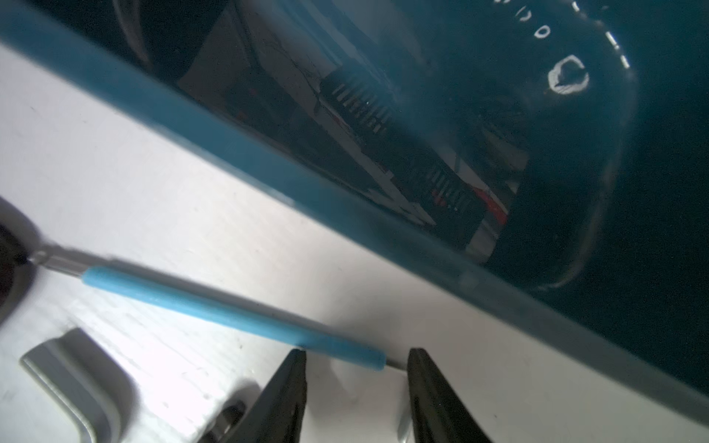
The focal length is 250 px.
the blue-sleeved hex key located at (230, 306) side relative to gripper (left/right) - left
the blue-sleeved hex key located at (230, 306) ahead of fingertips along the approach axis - 6 mm
